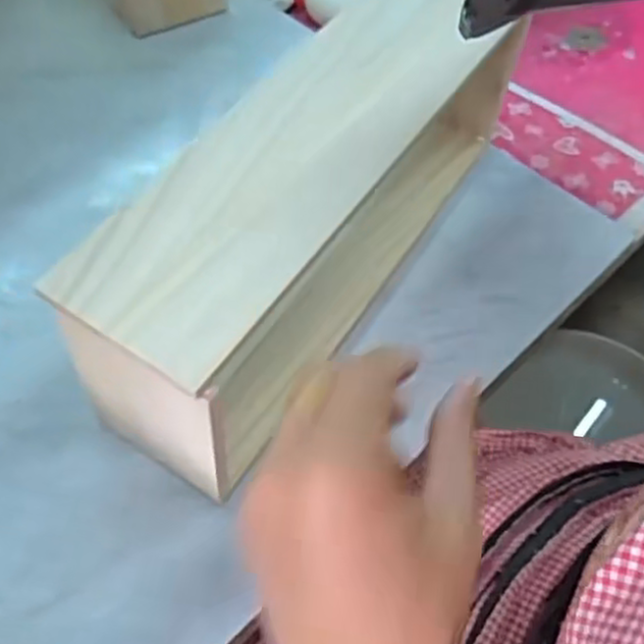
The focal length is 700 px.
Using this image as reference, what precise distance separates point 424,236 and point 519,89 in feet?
0.65

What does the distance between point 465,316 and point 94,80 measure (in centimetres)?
34.7

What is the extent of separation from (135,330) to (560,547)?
225mm

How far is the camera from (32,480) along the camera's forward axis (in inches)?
14.61

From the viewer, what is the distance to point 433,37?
39.7cm

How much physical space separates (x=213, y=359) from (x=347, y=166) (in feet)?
0.41

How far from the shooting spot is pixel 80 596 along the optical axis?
1.125 ft

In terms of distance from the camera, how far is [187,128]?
531 mm

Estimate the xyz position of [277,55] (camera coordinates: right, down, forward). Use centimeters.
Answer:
(-3.7, -22.2, 57.9)

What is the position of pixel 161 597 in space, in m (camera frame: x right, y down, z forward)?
(-0.078, 0.134, 0.344)

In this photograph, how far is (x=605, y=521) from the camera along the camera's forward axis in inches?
13.94

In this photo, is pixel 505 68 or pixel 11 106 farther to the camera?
pixel 11 106

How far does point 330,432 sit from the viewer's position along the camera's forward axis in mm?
235

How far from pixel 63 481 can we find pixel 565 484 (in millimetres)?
269

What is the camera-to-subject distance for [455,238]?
1.582ft

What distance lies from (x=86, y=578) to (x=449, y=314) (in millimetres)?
257

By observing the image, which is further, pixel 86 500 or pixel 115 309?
pixel 86 500

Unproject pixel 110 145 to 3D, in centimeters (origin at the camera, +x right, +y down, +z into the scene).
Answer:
(-15.9, -13.3, 51.8)

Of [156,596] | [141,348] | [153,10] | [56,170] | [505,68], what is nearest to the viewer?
[141,348]

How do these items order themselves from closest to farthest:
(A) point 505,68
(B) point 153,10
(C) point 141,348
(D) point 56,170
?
1. (C) point 141,348
2. (A) point 505,68
3. (D) point 56,170
4. (B) point 153,10

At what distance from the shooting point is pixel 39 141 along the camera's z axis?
517mm

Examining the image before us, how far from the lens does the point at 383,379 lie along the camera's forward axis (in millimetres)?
258

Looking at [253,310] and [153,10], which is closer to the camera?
[253,310]
